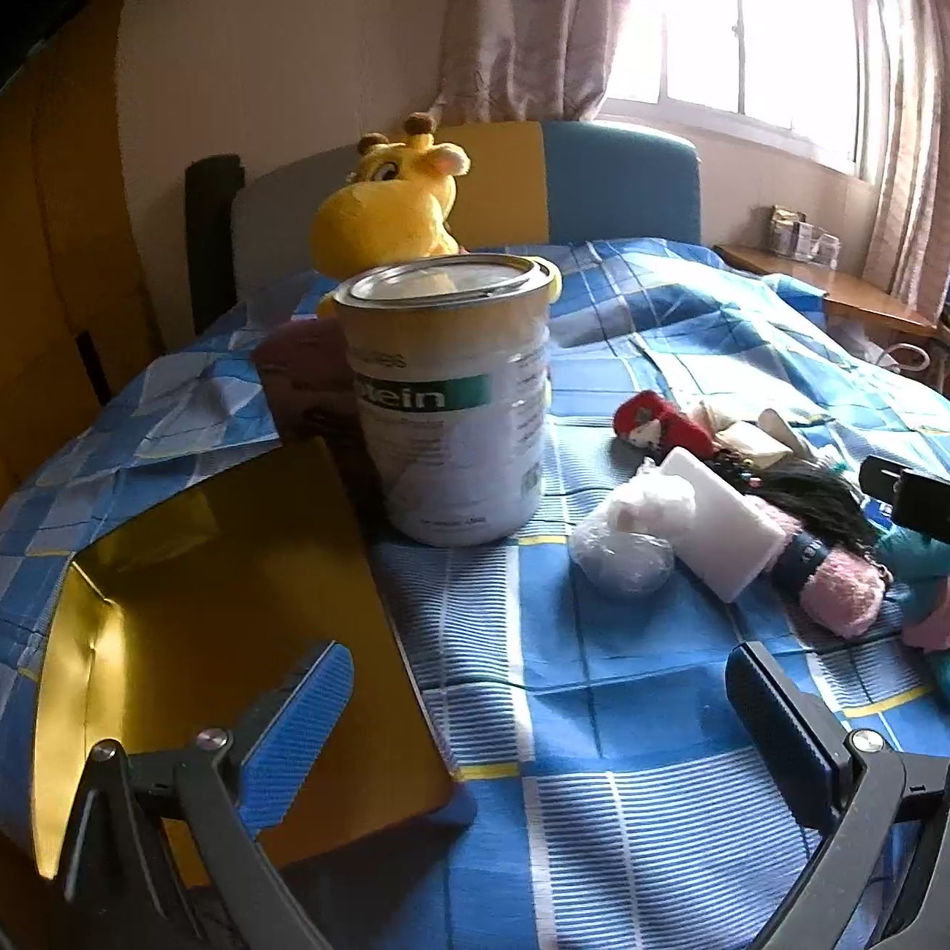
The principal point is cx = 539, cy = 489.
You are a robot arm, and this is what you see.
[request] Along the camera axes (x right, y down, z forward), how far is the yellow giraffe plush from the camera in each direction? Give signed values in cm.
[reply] [-9.8, -19.7, 23.8]
